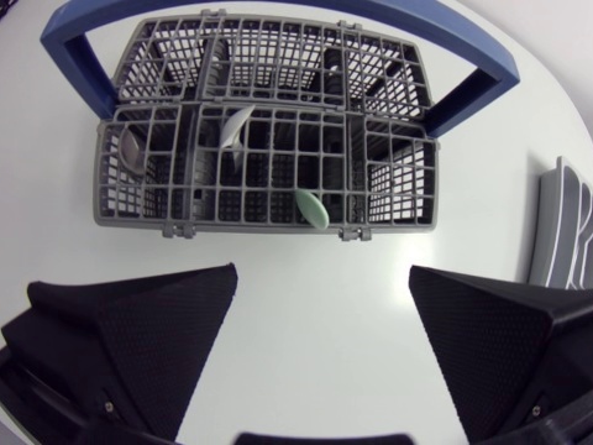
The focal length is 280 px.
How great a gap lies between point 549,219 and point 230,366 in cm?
47.8

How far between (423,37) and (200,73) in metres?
0.133

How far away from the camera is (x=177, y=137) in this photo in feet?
0.489

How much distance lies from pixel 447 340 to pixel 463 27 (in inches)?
4.27

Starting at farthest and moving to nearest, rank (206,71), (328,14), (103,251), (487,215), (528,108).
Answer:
(528,108), (487,215), (328,14), (103,251), (206,71)

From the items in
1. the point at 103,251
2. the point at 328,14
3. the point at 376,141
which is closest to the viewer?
the point at 376,141

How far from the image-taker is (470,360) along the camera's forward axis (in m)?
0.061

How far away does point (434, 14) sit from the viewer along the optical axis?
6.5 centimetres

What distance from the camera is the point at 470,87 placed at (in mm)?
115

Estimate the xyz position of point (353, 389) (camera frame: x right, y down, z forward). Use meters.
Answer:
(0.061, 0.194, 0.277)

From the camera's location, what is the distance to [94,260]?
24.1 centimetres

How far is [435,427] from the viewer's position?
293 millimetres

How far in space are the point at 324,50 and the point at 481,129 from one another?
28.8 cm

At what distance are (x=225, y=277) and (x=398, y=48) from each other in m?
0.197

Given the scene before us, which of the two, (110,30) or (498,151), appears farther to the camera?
(498,151)

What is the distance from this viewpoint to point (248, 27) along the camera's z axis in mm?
156

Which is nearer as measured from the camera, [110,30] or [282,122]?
[282,122]

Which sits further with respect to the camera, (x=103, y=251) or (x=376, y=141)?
(x=103, y=251)

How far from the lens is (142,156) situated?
134 millimetres

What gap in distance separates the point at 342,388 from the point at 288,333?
0.097 m

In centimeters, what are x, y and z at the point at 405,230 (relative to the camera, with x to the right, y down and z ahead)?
(6.8, 0.6, 16.6)

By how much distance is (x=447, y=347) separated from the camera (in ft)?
0.242

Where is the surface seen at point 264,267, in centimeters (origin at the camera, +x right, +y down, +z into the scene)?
(-3.1, 4.4, 26.8)
